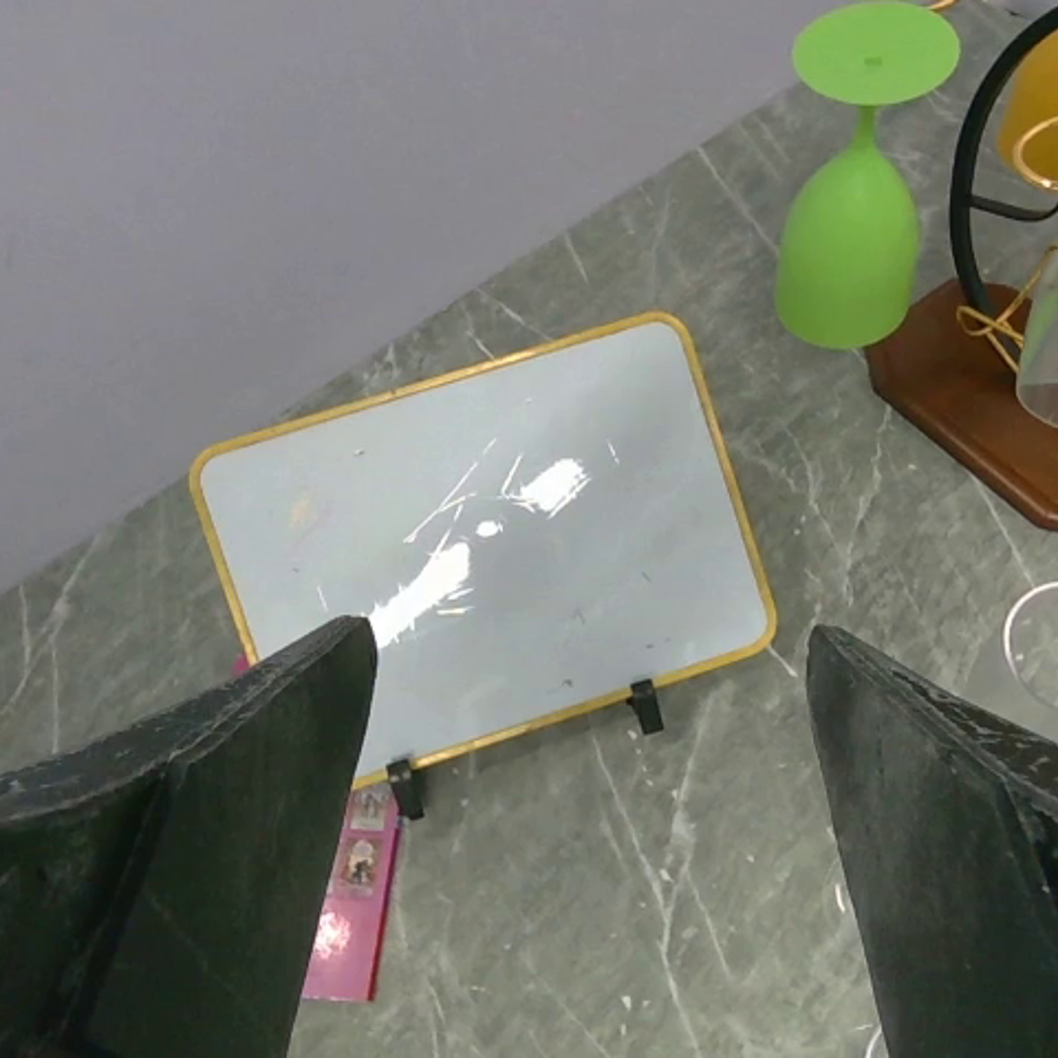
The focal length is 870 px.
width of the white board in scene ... 8.2 in
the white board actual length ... 11.7 in
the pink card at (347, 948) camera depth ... 18.9 in
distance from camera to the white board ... 19.7 in
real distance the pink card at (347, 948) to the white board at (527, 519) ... 10.3 in
